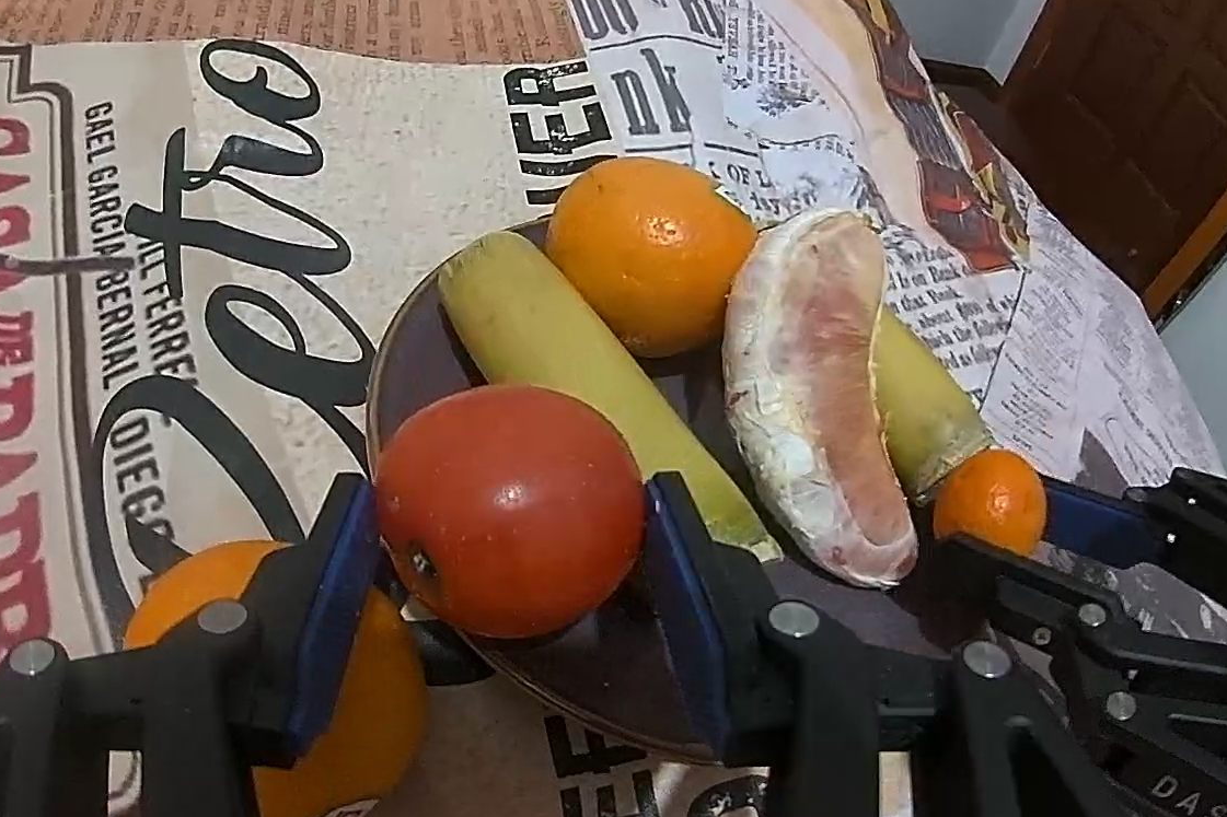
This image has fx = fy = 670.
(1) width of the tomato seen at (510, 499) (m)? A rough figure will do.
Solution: 0.05 m
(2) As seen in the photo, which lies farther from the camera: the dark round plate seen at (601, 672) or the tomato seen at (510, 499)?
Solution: the dark round plate
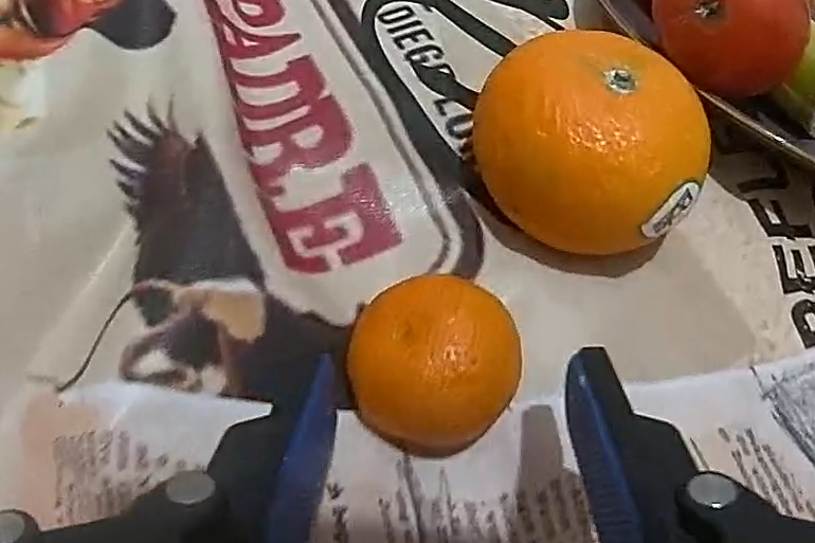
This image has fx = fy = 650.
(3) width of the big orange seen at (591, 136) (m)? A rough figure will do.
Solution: 0.06 m
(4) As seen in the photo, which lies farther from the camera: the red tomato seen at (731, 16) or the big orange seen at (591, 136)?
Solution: the red tomato
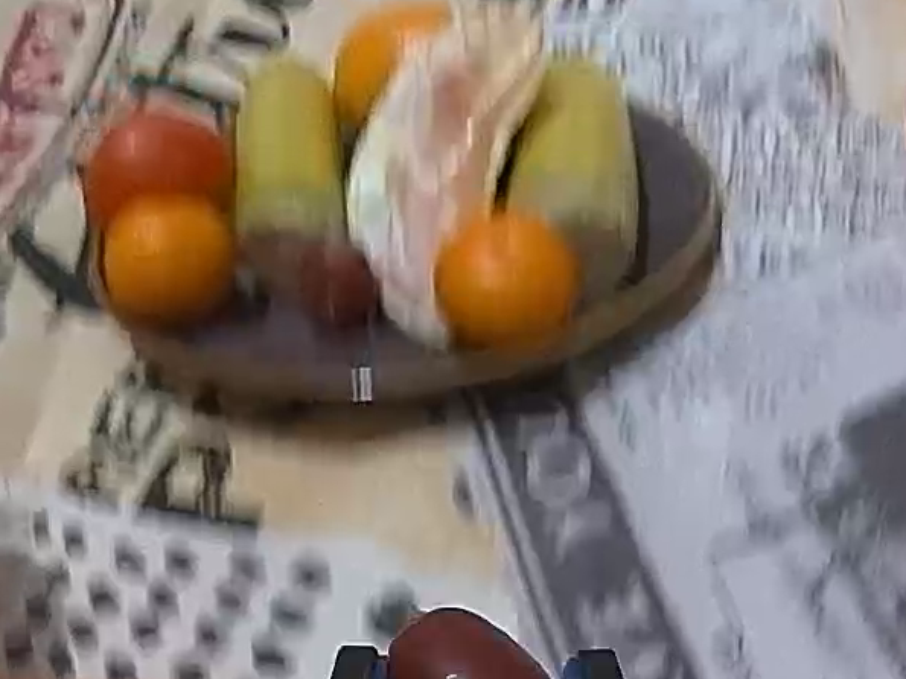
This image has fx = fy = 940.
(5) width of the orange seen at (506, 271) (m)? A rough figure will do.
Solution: 0.03 m
